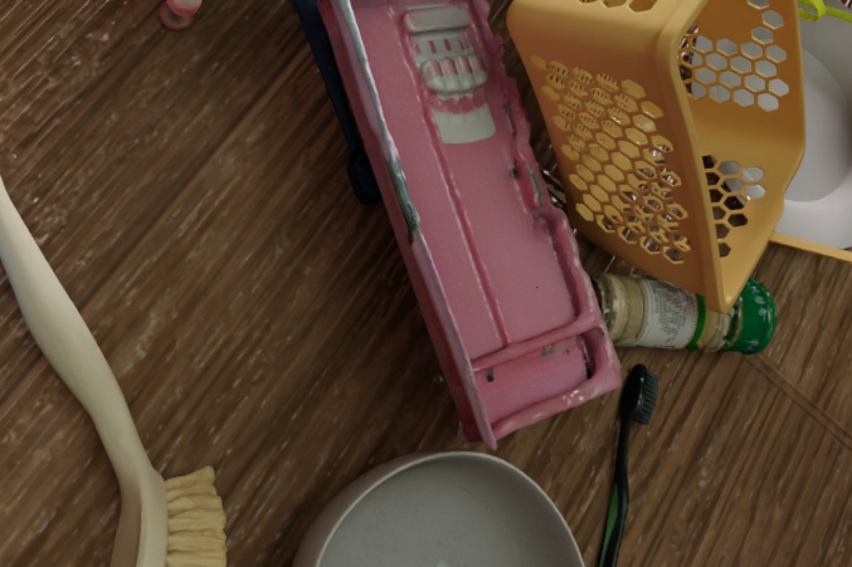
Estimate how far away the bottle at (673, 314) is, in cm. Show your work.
Edge pixels: (601, 309), (777, 316)
True size ≈ 9.4 cm
Size in pixels = sqrt((777 - 601)^2 + (316 - 309)^2) = 176 px
Focal length ≈ 1150 px
Distance = focal length * true size / size in pixels = 1150 * 9.4 / 176 = 61.4 cm
